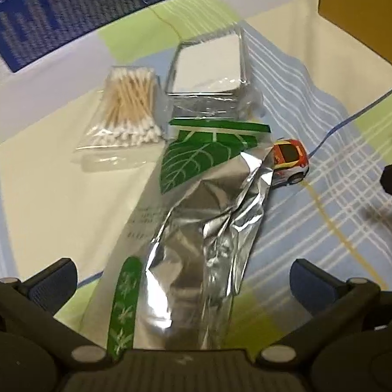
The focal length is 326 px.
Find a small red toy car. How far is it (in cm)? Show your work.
Location: (290, 162)
Endpoints: (289, 138), (291, 184)
Size in pixels = sqrt((291 - 289)^2 + (184 - 138)^2) = 46 px
True size: about 3.2 cm
Depth = focal length * true size / size in pixels = 326 * 3.2 / 46 = 22.7 cm
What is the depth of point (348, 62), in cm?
27.5
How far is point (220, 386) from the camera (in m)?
0.05
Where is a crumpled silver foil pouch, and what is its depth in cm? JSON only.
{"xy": [193, 238], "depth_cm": 17.6}
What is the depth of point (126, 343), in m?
0.15
